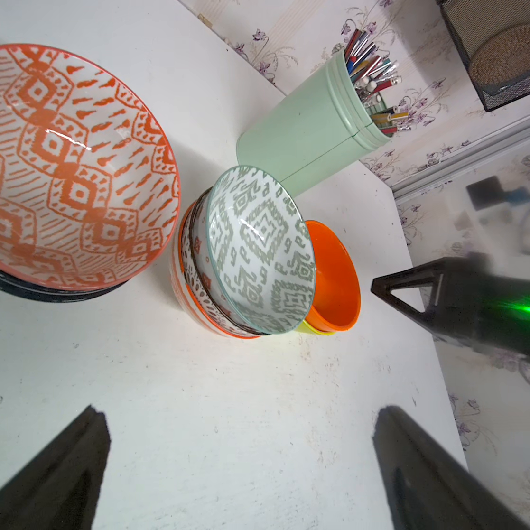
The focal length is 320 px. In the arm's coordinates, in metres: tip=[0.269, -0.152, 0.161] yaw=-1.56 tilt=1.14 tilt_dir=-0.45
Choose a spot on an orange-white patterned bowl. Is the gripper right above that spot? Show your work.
Orange-white patterned bowl: pixel (41, 167)
Where the gripper would land: (67, 421)
Gap right in the image ~ -0.058 m
Gap up in the image ~ 0.127 m
Image right, in the arm's axes = (cos(yaw), sin(yaw)) = (cos(-1.56), sin(-1.56)) = (0.011, -1.000)
Image up, in the arm's axes = (-sin(yaw), cos(yaw)) = (1.000, 0.011)
Move = gap right * image right + gap up * image up = -0.058 * (0.011, -1.000) + 0.127 * (1.000, 0.011) = (0.126, 0.059) m
Goal = tip + move = (0.269, -0.152) + (0.126, 0.059) = (0.395, -0.093) m
Distance to move = sqrt(0.126**2 + 0.059**2) = 0.139 m
Lined up (within 0.02 m)? 0.139 >= 0.02, so no
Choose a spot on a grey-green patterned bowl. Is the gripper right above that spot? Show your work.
Grey-green patterned bowl: pixel (261, 248)
Where the gripper would land: (67, 421)
Gap right in the image ~ 0.120 m
Gap up in the image ~ 0.132 m
Image right, in the arm's axes = (cos(yaw), sin(yaw)) = (cos(-1.56), sin(-1.56)) = (0.011, -1.000)
Image up, in the arm's axes = (-sin(yaw), cos(yaw)) = (1.000, 0.011)
Move = gap right * image right + gap up * image up = 0.120 * (0.011, -1.000) + 0.132 * (1.000, 0.011) = (0.133, -0.119) m
Goal = tip + move = (0.269, -0.152) + (0.133, -0.119) = (0.402, -0.271) m
Distance to move = sqrt(0.133**2 + (-0.119)**2) = 0.178 m
Lined up (within 0.02 m)? 0.178 >= 0.02, so no
